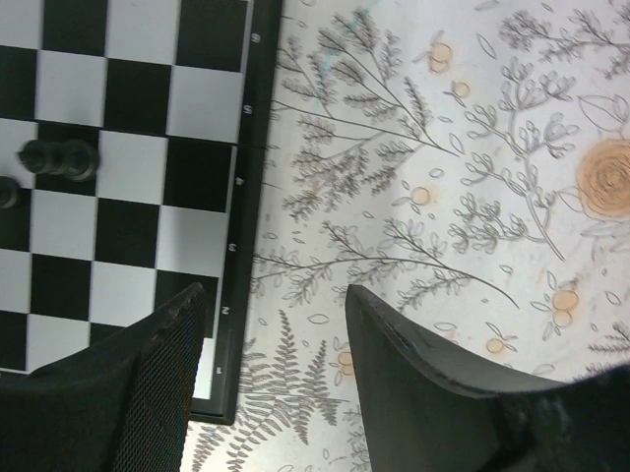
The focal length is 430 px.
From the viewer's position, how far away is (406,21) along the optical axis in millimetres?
210

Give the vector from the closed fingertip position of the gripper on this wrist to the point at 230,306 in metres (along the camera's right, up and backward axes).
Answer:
(-0.028, -0.015, -0.059)

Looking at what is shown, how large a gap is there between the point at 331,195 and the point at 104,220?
112 mm

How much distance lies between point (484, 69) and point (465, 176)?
52 mm

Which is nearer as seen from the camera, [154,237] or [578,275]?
[154,237]

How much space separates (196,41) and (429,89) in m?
0.11

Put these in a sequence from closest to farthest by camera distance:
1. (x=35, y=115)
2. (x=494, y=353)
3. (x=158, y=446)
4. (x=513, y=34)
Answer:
1. (x=158, y=446)
2. (x=35, y=115)
3. (x=513, y=34)
4. (x=494, y=353)

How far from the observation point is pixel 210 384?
0.695ft

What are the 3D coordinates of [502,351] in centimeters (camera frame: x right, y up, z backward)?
(9.9, -6.2, -23.4)

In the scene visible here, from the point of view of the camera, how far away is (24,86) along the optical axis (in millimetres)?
188

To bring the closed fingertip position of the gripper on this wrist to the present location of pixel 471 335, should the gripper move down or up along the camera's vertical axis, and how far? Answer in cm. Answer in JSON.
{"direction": "down", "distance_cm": 3.3}

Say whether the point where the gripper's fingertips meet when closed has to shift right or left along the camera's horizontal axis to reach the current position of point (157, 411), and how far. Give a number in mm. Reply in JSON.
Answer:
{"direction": "left", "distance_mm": 20}

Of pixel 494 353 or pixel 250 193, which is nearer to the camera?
pixel 250 193

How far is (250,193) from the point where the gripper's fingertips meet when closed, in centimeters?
6.8

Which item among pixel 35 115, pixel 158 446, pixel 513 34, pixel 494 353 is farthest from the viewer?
pixel 494 353

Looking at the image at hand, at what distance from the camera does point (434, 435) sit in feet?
0.22

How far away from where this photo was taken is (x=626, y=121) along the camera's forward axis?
0.726 feet

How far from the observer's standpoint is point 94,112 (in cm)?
19.1

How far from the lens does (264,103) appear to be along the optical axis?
19.6 cm

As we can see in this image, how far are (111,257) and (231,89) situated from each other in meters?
0.10

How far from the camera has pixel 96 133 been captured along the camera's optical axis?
0.19m

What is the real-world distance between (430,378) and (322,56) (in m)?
0.18

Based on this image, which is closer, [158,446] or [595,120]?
[158,446]

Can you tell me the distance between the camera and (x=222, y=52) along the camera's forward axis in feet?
0.63

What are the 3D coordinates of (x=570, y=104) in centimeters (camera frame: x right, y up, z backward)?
(12.4, 6.4, -21.9)

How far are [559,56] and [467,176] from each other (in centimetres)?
7.1

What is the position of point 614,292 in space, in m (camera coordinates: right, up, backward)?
(0.154, -0.029, -0.232)
